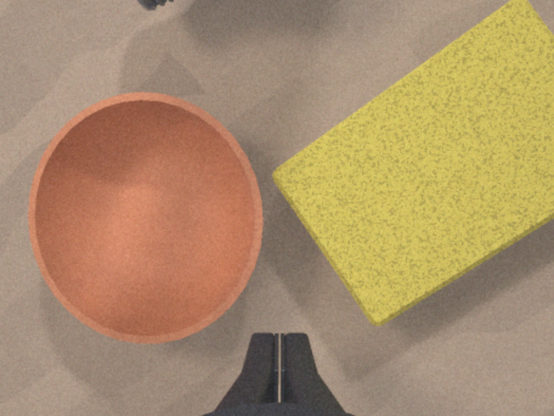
How far into the scene is the surface at column 338, row 190, counting from the camera? Report lengths in centimetres. Answer in JSON. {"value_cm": 19.3}
Which one is closer to the lens, the sponge at column 456, row 162 or the surface at column 252, row 7, in this image? Answer in JSON. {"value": "sponge at column 456, row 162"}
Given the surface at column 481, row 229 and the surface at column 78, row 369, return the one farther from the camera. Answer in JSON. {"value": "surface at column 78, row 369"}
I want to know how far the bowl at column 145, row 218 is from the camera. Report lengths in centimetres. Answer in JSON. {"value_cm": 23.1}
